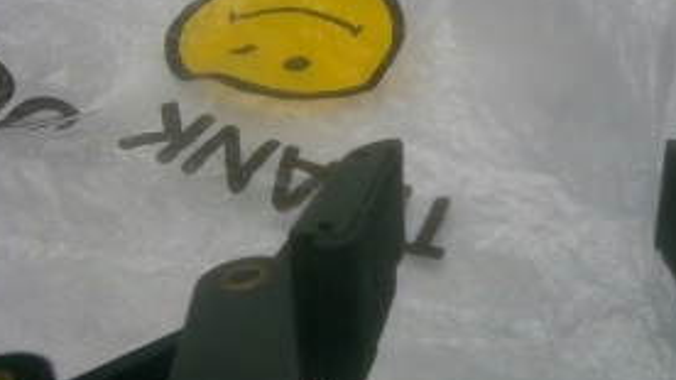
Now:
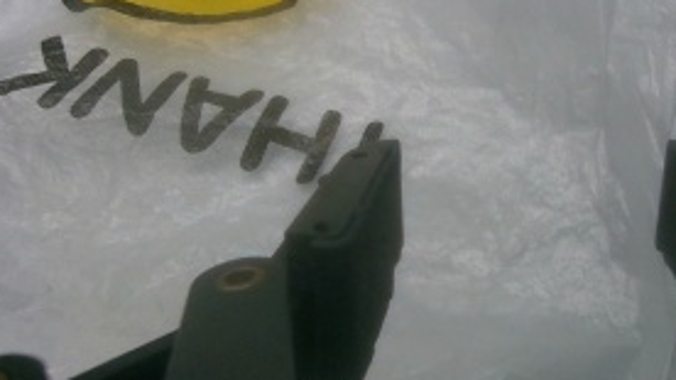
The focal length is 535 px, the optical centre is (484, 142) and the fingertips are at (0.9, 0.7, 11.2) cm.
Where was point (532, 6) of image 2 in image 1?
[588, 106]
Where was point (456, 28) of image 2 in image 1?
[519, 120]
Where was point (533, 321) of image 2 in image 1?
out of view
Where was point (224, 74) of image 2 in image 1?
[312, 145]
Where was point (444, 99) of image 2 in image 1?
[506, 181]
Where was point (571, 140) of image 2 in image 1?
[621, 227]
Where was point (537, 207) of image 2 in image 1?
[590, 284]
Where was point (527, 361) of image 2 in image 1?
out of view
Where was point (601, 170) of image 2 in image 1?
[648, 255]
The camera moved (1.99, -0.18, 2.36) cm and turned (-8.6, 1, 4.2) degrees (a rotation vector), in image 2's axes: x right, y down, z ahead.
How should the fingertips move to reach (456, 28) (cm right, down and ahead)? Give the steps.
Match in image 1: (519, 120)
Lens distortion: small
Without the rotation = (519, 120) rotated by (8.6, -1, -4.2) degrees = (505, 36)
Disparity in x = 505 - 456 = 49 px
Pixels from centre = 505 - 484 = 21 px
Depth = (focal length * move right - pixels from centre * move ahead) / disparity = (535 * 1.99 - 21 * 2.36) / 49 = (1064.65 - 49.56) / 49 = 1015.09 / 49 = 20.7 cm
Right of the camera = (x - centre x) * depth / focal length = (456 - 484) * 20.7 / 535 = -1.1 cm
Down from the camera = (y - centre y) * depth / focal length = (28 - 142) * 20.7 / 535 = -4.4 cm
From the fingertips = (right, down, depth) - fingertips = (-1.1, -4.4, 20.7) - (0.9, 0.7, 11.2) = (-2.0, -5.1, 9.5) cm
If I closed now, would that point be between the fingertips? no
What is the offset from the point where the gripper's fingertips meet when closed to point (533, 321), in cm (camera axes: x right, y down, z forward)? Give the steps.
Match in image 1: out of view, so can't triangulate
Depth by eye ~ 15.0 cm
Right of the camera = (x - centre x) * depth / focal length = (533 - 484) * 15.0 / 535 = 1.4 cm
Down from the camera = (y - centre y) * depth / focal length = (321 - 142) * 15.0 / 535 = 5.0 cm
From the fingertips = (right, down, depth) - fingertips = (1.4, 5.0, 15.0) - (0.9, 0.7, 11.2) = (0.5, 4.3, 3.8) cm
If I closed now, would that point be between the fingertips? no
